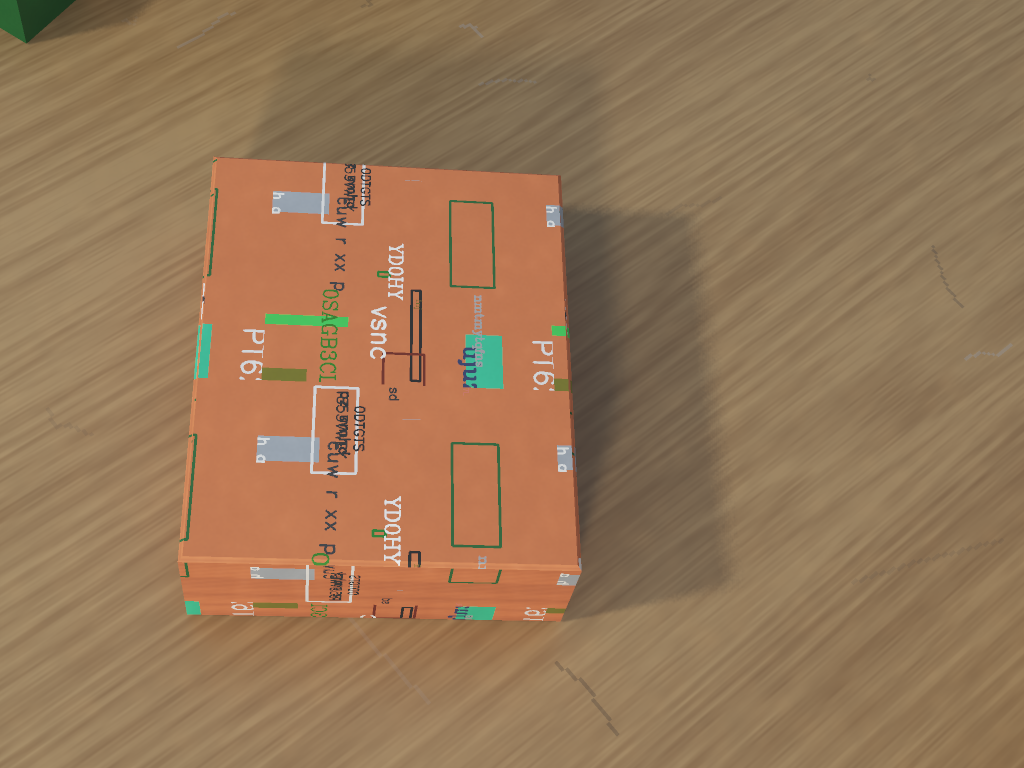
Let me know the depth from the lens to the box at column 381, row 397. approx. 27.8 centimeters
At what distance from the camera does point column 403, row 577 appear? approx. 26.7 centimeters
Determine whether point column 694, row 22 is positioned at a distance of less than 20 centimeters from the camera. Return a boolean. false
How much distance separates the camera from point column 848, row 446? approx. 31.6 centimeters
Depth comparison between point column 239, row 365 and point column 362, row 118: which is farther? point column 362, row 118
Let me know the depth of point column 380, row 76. approx. 35.0 centimeters
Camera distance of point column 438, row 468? approx. 27.2 centimeters
